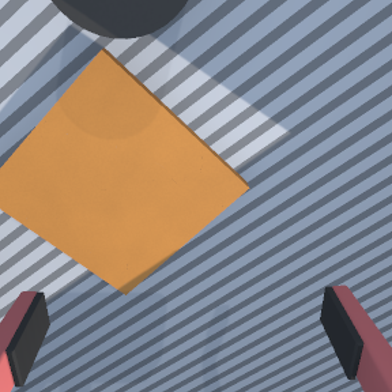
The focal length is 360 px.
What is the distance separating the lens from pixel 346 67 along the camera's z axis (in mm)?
128

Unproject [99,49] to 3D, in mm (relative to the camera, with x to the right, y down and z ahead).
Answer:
(-33, -50, 121)

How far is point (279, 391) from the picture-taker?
210 mm

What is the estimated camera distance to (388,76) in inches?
5.15

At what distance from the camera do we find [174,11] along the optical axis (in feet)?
0.257

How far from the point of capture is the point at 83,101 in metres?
0.123

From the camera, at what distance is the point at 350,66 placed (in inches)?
5.04

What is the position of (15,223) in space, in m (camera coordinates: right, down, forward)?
(-0.075, 0.011, 0.151)

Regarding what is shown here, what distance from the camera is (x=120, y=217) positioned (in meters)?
0.145

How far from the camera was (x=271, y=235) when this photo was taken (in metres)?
0.161

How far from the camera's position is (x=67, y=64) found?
0.401 ft
